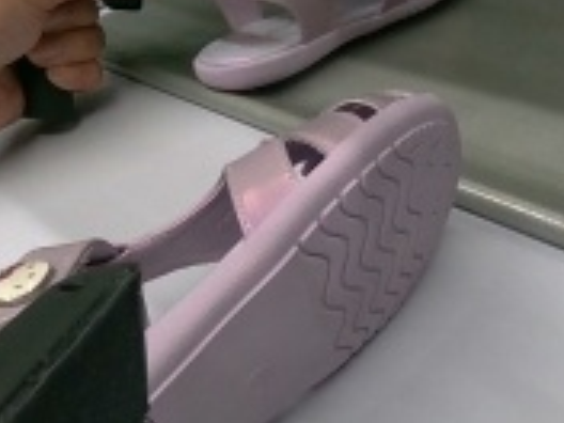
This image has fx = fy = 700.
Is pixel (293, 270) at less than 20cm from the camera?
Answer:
Yes.
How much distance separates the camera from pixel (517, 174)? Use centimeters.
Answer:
25.3cm from the camera.
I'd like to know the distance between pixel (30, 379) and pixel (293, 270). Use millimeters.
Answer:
It's about 92mm.
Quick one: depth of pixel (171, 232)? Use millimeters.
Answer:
Roughly 198mm from the viewpoint.
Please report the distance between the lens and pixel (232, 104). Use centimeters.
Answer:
Its depth is about 33.7cm.
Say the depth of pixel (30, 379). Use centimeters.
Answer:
6.8cm or so.
